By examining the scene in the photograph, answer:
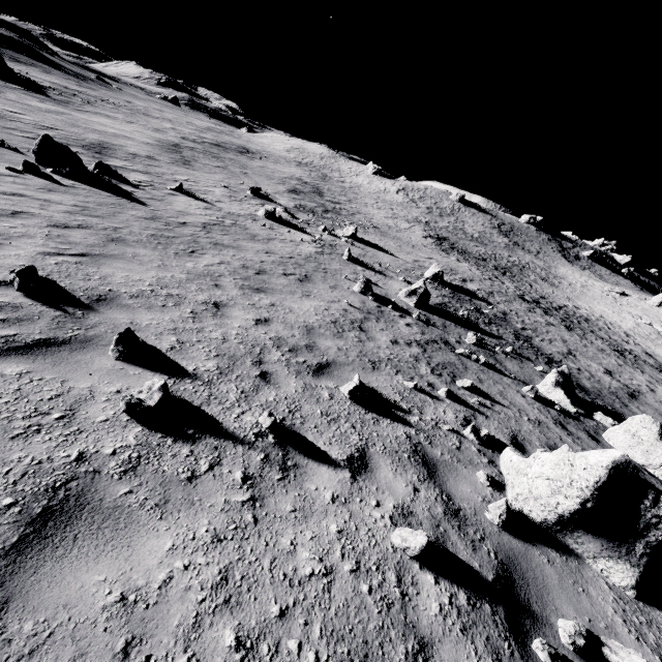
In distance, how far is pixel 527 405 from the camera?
911cm

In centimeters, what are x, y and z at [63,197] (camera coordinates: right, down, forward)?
(-903, -452, 1118)

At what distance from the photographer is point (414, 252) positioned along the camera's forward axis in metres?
30.4

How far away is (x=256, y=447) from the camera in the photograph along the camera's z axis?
12.3ft

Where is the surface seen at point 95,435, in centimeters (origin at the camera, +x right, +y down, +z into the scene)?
(-222, 99, 313)

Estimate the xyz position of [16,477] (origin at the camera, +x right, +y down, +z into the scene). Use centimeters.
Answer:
(-241, 112, 254)

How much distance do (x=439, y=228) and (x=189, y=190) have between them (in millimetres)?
43582

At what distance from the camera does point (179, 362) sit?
188 inches

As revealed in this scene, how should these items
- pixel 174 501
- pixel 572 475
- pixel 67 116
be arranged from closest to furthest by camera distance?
1. pixel 174 501
2. pixel 572 475
3. pixel 67 116

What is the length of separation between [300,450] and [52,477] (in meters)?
2.31

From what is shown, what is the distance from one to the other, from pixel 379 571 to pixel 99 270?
7.22 meters

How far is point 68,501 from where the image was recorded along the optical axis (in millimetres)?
2512

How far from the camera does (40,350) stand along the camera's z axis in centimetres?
396

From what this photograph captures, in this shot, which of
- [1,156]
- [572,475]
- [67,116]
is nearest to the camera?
[572,475]

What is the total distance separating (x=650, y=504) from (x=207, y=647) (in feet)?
16.0

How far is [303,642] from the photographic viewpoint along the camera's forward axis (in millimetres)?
2232

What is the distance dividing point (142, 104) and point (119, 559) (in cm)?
9664

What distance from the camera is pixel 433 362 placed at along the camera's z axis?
936 cm

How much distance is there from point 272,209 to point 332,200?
24483 mm

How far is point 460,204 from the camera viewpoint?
7588 centimetres

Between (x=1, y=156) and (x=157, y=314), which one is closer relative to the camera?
(x=157, y=314)

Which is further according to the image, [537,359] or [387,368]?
[537,359]
